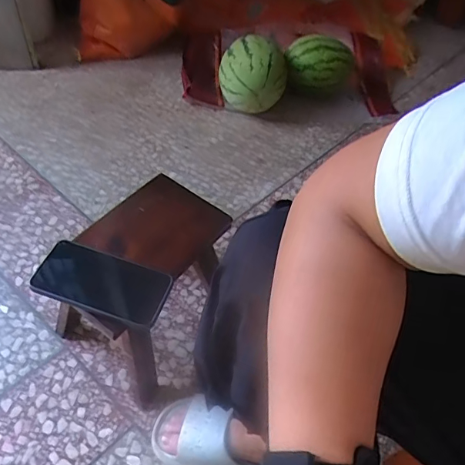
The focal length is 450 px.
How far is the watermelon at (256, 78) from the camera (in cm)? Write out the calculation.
Edges: (252, 33), (252, 114)
Real size ≈ 20.5 cm
Apparent size = 114 - 33 = 81 px
Distance = focal length * real size / apparent size = 450 * 20.5 / 81 = 113.9 cm
